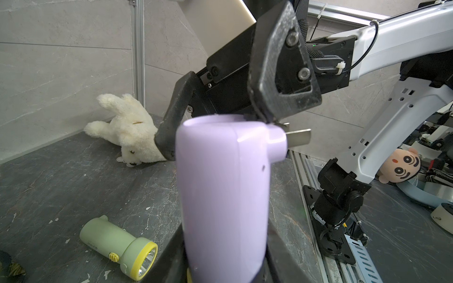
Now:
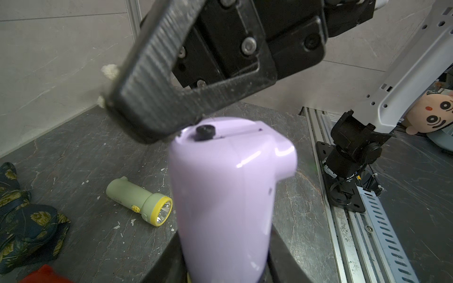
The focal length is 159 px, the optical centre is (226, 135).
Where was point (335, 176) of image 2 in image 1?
[323, 223]
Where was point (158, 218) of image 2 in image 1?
[140, 270]
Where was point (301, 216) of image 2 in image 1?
hidden
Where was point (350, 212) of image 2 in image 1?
[342, 264]
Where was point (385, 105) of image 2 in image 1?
[364, 157]
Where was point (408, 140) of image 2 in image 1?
[382, 189]
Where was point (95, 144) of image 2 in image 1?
[73, 174]
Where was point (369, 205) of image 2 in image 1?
[358, 255]
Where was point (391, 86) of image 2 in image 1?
[368, 141]
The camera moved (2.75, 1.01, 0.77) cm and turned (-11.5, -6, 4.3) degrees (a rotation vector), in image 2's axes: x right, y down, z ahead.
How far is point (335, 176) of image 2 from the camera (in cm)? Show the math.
In image 1: (323, 223)
Lens distortion: small, but non-square pixels can throw off triangulation
Estimated depth ≈ 38.7 cm
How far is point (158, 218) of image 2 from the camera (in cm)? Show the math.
In image 1: (140, 270)
Lens distortion: small, but non-square pixels can throw off triangulation
Estimated depth ≈ 28.2 cm
